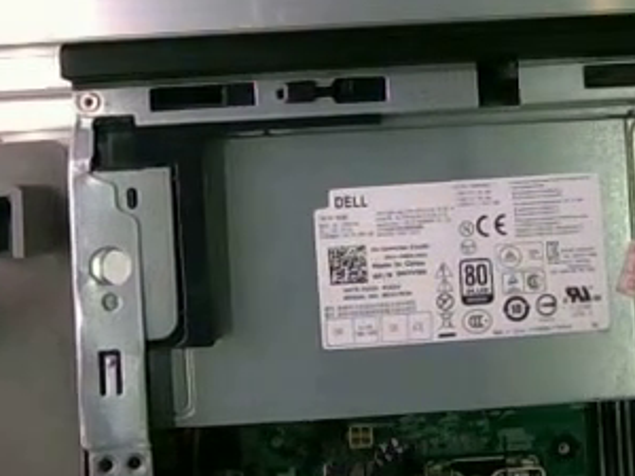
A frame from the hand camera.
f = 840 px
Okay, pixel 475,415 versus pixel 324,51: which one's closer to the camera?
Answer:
Pixel 324,51.
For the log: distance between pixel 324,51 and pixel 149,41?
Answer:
44 millimeters.
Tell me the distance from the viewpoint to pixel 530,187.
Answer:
224 millimeters.
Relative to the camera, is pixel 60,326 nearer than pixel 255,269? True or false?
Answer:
False.
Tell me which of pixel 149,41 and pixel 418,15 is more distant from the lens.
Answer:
Pixel 418,15.
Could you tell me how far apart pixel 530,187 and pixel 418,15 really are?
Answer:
178 millimeters.
